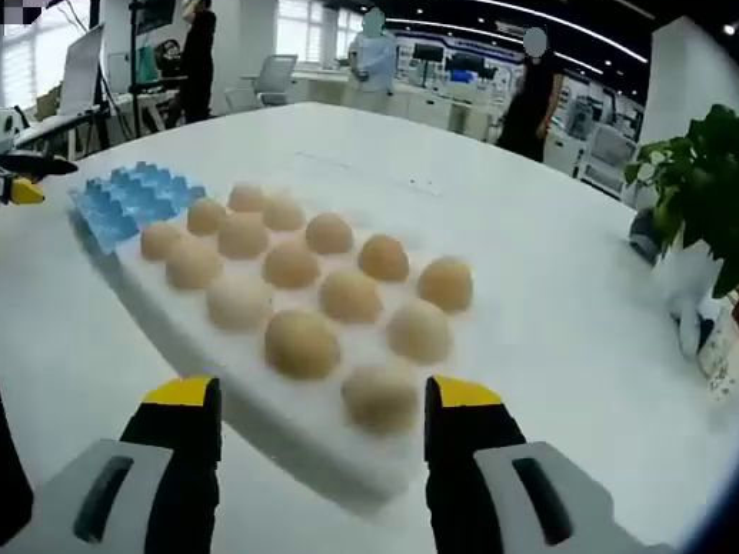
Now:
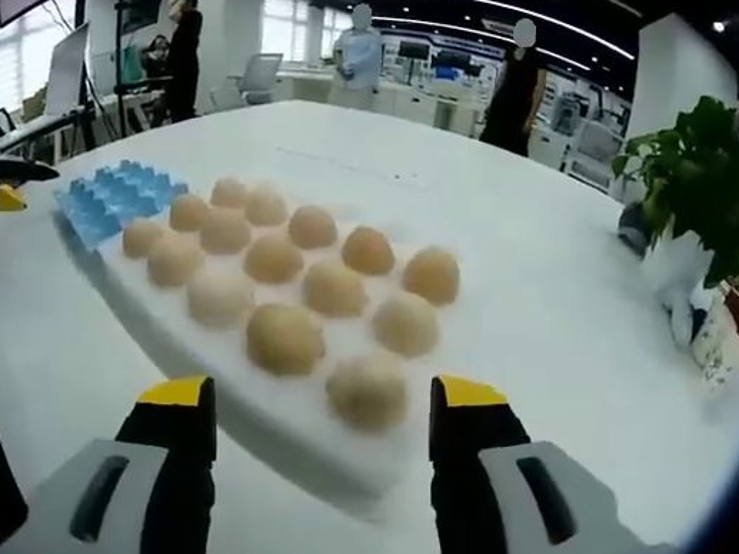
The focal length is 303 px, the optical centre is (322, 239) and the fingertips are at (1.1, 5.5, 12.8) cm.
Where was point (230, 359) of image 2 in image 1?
[248, 362]
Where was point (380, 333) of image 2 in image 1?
[394, 340]
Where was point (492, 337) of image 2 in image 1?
[503, 345]
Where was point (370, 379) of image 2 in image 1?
[384, 384]
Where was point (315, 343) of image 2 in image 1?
[331, 349]
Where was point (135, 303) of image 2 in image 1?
[153, 305]
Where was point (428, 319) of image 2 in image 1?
[440, 326]
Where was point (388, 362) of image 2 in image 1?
[401, 368]
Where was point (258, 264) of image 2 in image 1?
[276, 271]
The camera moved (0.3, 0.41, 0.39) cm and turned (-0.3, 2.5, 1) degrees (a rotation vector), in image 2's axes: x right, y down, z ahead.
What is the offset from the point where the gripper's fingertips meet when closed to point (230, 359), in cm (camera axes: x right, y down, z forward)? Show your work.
Match in image 1: (248, 362)
Lens distortion: small
With the camera's turn undone = (248, 362) rotated by (0.3, -2.5, -1) degrees = (236, 363)
Disparity in x = 236 - 230 = 6 px, too small to triangulate
Depth ≈ 15.0 cm
Right of the camera ≈ -5.0 cm
Down from the camera ≈ 6.5 cm
Offset = (right, down, depth) - fingertips = (-5.0, 6.5, 15.0) - (1.1, 5.5, 12.8) = (-6.1, 1.0, 2.2) cm
Would closing now pinch that exact spot? no
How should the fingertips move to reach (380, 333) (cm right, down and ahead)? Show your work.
Match in image 1: (394, 340)
Lens distortion: small
With the camera's turn undone = (394, 340) rotated by (0.3, -2.5, -1) degrees = (382, 336)
Disparity in y = 336 - 333 = 3 px, too small to triangulate
Depth ≈ 17.0 cm
Right of the camera ≈ 3.4 cm
Down from the camera ≈ 5.5 cm
Offset = (right, down, depth) - fingertips = (3.4, 5.5, 17.0) - (1.1, 5.5, 12.8) = (2.3, 0.0, 4.2) cm
Would closing now pinch that exact spot? no
